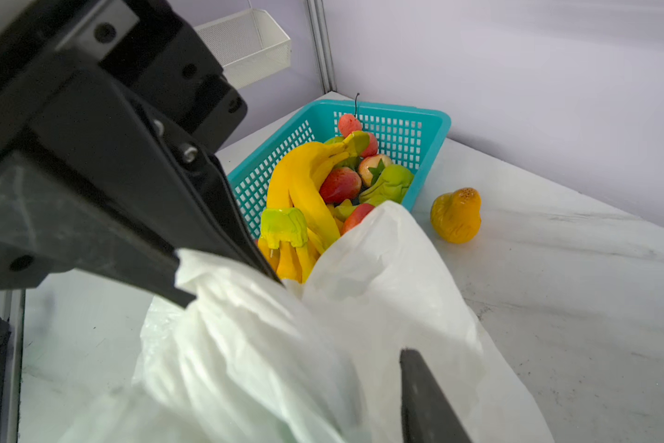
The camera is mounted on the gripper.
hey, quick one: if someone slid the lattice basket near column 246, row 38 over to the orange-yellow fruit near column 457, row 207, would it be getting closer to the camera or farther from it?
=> closer
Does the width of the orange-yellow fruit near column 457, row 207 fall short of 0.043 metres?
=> no
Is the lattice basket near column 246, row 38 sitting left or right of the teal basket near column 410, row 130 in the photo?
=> left
